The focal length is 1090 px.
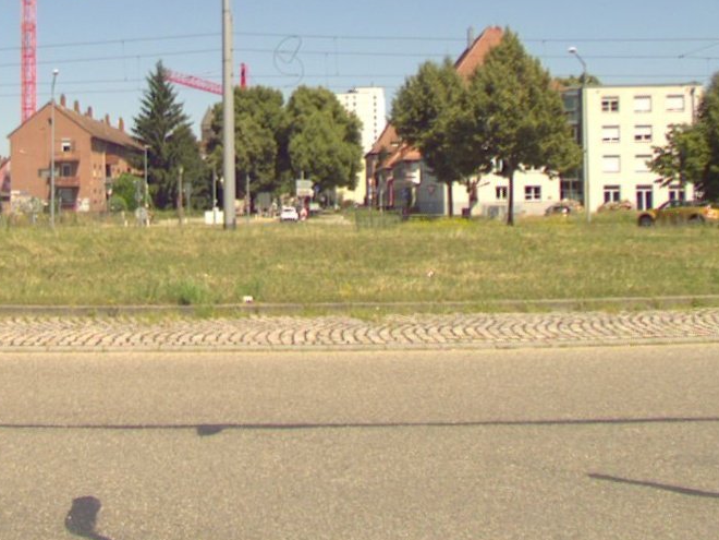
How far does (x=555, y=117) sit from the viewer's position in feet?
230

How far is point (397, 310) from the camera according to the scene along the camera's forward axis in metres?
11.9

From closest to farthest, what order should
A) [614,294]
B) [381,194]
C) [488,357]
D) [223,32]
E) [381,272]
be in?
[488,357], [614,294], [381,272], [223,32], [381,194]

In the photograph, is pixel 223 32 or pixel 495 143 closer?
pixel 223 32

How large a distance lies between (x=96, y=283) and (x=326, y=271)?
3.68m

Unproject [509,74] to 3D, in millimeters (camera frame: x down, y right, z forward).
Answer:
(-11701, 8937, 69503)

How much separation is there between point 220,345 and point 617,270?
8.84 m

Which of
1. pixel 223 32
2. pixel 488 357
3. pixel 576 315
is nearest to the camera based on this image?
pixel 488 357

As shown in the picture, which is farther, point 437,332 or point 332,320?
point 332,320

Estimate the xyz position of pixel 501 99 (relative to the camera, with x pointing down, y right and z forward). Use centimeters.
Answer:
(-1006, 834, 6870)

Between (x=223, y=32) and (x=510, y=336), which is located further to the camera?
(x=223, y=32)

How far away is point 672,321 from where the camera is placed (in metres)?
11.9

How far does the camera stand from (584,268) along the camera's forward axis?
1730cm

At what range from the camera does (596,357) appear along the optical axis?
31.9 feet

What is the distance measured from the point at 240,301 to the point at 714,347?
4.53 meters

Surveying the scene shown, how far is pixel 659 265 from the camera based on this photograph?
722 inches

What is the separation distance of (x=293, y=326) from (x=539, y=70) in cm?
6247

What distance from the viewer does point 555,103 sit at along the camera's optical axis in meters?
69.9

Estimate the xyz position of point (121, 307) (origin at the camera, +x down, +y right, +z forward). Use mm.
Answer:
(410, -2566, 11606)

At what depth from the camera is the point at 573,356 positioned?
32.4ft

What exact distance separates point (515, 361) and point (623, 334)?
69.1 inches

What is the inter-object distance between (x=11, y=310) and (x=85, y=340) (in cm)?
187

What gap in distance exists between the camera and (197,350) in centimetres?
955
